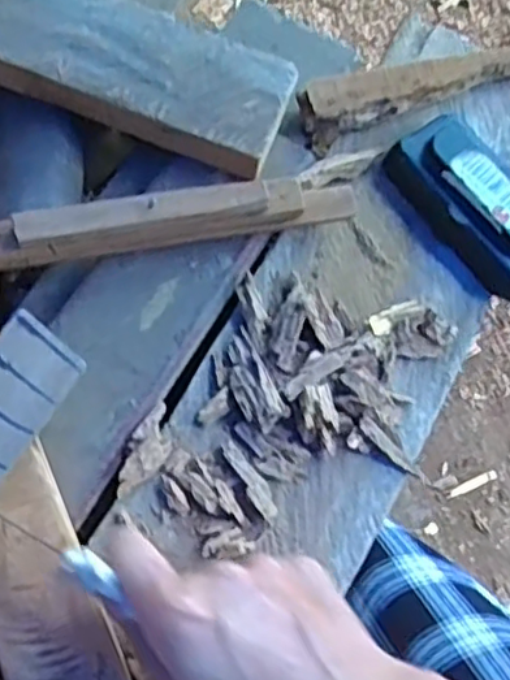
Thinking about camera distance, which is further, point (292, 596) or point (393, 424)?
point (393, 424)

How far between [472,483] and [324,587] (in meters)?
0.798

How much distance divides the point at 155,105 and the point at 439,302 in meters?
0.182

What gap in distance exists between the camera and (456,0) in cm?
131.9

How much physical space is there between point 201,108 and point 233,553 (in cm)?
23.0

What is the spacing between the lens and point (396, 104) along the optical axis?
0.450 metres

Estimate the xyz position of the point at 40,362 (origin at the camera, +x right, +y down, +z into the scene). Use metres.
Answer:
(-0.096, 0.010, 0.352)

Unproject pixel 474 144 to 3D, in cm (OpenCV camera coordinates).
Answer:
(11.7, -10.4, 43.2)

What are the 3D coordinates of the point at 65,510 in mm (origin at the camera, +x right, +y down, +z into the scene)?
(-92, 82, 372)

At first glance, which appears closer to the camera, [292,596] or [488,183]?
[292,596]

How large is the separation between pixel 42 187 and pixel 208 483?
18.0cm

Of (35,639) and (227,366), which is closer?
(35,639)

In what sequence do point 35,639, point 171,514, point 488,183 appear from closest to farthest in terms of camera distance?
1. point 35,639
2. point 171,514
3. point 488,183

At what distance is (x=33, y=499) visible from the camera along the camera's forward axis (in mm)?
350

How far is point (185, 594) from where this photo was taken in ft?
0.967

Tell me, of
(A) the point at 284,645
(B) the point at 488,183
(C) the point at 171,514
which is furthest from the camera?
(B) the point at 488,183

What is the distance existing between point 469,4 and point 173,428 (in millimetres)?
1155

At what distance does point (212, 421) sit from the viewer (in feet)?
1.296

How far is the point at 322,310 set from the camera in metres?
0.415

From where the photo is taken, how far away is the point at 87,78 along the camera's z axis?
418mm

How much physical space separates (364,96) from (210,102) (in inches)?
3.39

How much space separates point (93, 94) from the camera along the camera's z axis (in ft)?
1.363

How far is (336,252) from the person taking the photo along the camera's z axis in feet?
1.424
